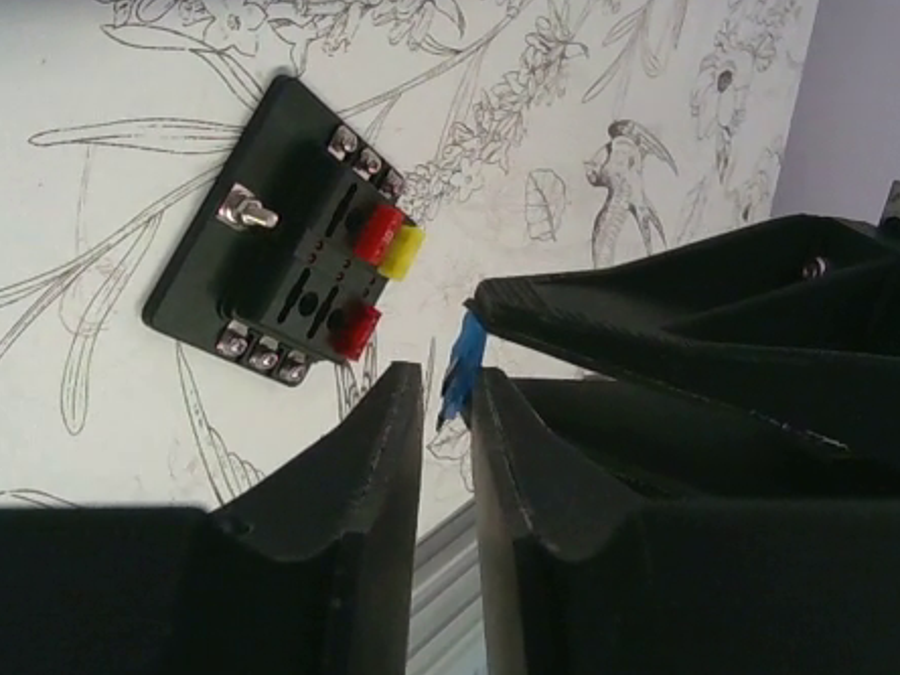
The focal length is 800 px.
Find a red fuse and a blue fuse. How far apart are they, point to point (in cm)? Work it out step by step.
Red fuse: pixel (384, 221), depth ~ 25.4 cm
Blue fuse: pixel (471, 347), depth ~ 15.0 cm
Gap across the image ~ 4.1 cm
Depth gap = 25.4 - 15.0 = 10.4 cm
Total distance = sqrt(gap across the image**2 + depth gap**2) = sqrt(4.1**2 + 10.4**2) = 11.2 cm
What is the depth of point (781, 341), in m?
0.149
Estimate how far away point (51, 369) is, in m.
0.210
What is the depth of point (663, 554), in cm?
3.4
